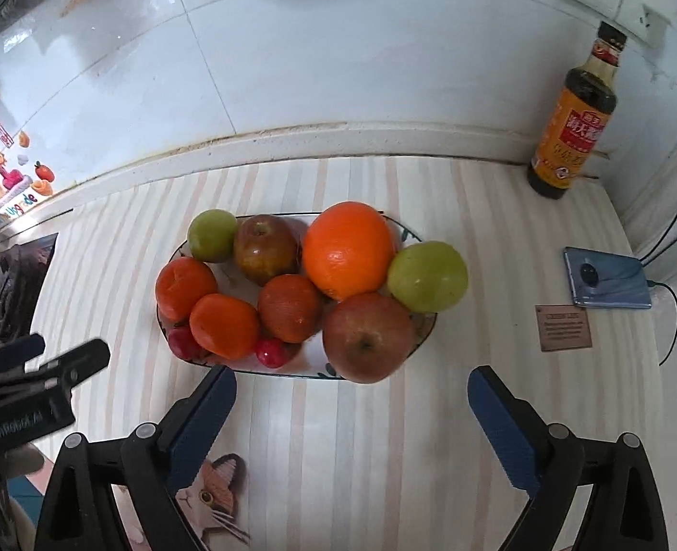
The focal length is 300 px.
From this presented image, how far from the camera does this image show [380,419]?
8.93 inches

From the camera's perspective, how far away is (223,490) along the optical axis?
20.7cm

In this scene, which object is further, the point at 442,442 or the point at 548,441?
the point at 442,442

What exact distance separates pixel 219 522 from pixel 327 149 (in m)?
0.434

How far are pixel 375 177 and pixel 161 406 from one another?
35.0cm

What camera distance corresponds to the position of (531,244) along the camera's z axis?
11.02 inches

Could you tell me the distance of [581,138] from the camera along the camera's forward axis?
21.0 centimetres

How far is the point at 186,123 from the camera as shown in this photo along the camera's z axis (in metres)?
0.316

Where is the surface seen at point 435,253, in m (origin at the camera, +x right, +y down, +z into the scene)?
(0.067, -0.016, 0.201)

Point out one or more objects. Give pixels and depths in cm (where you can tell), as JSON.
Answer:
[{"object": "small brown card", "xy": [564, 329], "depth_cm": 23.6}, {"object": "patterned plate", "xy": [315, 372], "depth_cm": 22.6}, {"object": "blue phone", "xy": [608, 278]}, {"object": "sauce bottle", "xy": [576, 117], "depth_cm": 19.6}]

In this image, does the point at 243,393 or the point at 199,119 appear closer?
the point at 243,393

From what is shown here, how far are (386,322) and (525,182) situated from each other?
29.2 cm

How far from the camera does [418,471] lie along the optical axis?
20.3 centimetres

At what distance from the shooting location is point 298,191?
0.341 metres

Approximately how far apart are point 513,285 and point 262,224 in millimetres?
247

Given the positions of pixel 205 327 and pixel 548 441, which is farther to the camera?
pixel 205 327

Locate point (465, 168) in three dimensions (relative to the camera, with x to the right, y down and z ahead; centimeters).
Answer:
(15.7, -13.6, 33.3)

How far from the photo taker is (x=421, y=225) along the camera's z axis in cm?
30.2
